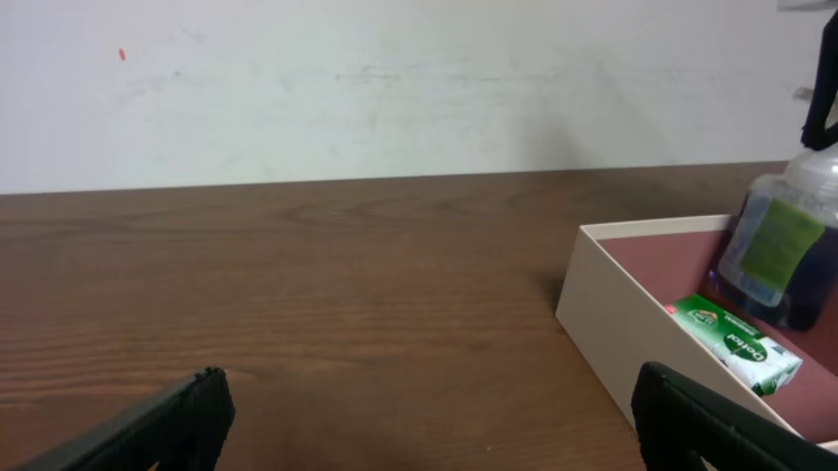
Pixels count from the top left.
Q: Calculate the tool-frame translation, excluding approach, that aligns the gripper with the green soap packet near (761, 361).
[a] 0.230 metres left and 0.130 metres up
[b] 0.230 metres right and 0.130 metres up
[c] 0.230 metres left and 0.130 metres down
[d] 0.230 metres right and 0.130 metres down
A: [d] 0.230 metres right and 0.130 metres down
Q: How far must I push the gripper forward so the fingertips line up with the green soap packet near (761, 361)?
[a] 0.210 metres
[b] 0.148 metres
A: [b] 0.148 metres
